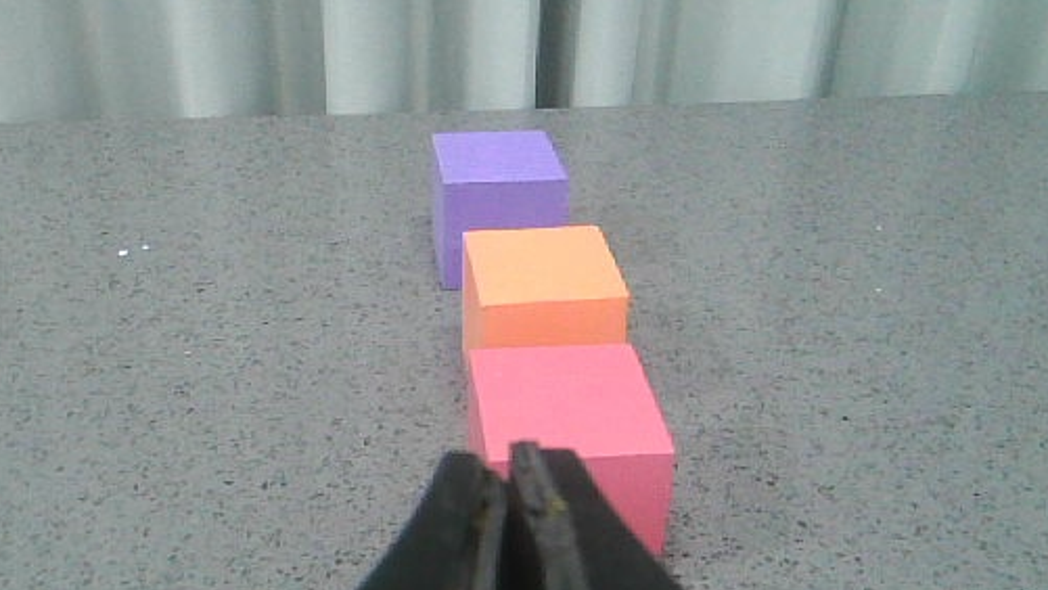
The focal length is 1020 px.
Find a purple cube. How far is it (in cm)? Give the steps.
Pixel: (498, 176)
Edges: (433, 210), (567, 207)
Apparent size = sqrt((567 - 433)^2 + (210 - 207)^2) = 134 px
Real size: about 6.6 cm
Depth = focal length * real size / apparent size = 1020 * 6.6 / 134 = 50.2 cm
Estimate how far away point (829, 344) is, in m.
0.486
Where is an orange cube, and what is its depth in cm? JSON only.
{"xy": [540, 285], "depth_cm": 40.5}
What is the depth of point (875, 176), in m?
0.646
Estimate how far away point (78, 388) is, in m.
0.441
